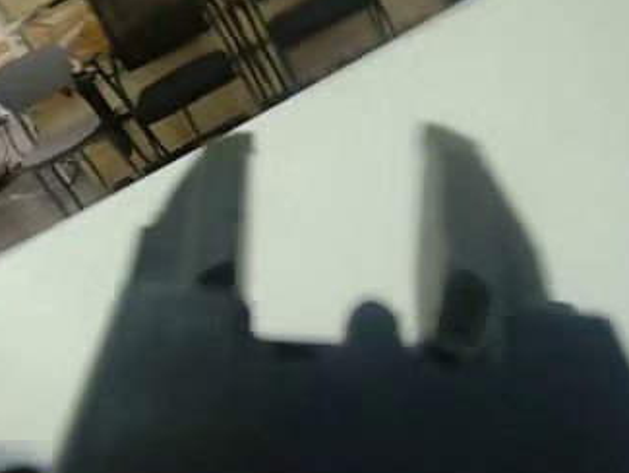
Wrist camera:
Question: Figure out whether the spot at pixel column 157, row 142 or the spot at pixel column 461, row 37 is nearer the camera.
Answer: The spot at pixel column 461, row 37.

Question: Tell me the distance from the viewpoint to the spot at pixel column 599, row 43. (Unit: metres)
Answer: 0.441 m.

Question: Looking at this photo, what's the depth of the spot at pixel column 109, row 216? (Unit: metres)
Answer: 0.635 m.

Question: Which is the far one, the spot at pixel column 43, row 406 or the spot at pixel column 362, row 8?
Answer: The spot at pixel column 362, row 8.

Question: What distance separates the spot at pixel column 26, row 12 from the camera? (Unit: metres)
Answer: 2.436 m.

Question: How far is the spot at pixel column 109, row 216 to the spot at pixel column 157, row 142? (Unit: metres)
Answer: 1.842 m.

